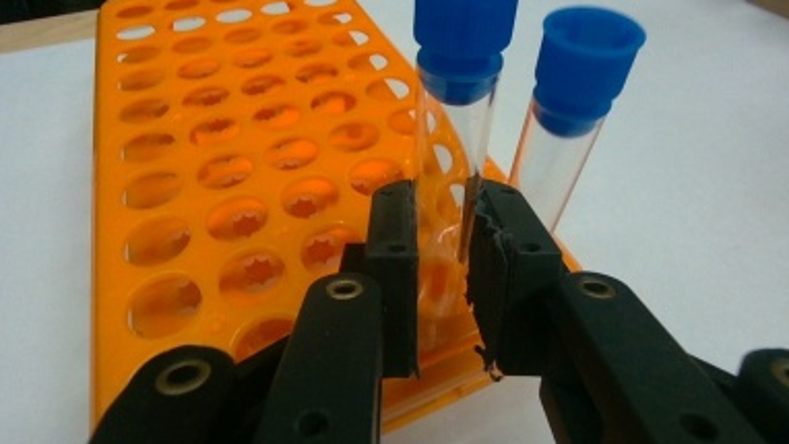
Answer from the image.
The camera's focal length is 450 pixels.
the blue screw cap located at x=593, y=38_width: 1.5 centimeters
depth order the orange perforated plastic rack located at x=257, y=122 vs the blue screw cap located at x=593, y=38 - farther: The orange perforated plastic rack
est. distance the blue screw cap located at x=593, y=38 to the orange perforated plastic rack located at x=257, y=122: 12.7 centimeters
